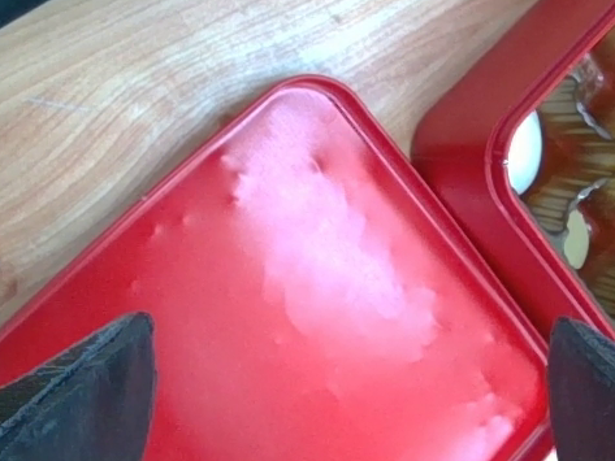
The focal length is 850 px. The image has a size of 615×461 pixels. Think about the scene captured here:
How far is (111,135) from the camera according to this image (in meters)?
0.28

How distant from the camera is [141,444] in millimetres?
140

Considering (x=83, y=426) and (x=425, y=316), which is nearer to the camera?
(x=83, y=426)

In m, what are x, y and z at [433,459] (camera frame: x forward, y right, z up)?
(0.333, 0.050, -0.091)

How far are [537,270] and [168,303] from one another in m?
0.13

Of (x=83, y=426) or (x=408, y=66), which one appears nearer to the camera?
(x=83, y=426)

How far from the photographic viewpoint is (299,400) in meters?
0.31

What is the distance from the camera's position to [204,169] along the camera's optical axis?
288mm

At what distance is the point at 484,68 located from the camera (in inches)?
12.18

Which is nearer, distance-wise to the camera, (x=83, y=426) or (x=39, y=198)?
(x=83, y=426)

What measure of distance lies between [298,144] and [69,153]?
77 millimetres

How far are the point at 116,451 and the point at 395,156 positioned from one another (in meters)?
0.20

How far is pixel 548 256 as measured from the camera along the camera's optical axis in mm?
279

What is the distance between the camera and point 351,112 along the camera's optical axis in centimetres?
30.1

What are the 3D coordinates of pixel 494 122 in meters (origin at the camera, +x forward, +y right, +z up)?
(0.270, 0.061, 0.035)

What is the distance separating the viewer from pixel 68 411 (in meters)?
0.10

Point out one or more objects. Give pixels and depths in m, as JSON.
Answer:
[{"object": "red lid", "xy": [291, 344], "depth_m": 0.307}]

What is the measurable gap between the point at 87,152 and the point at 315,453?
0.14m
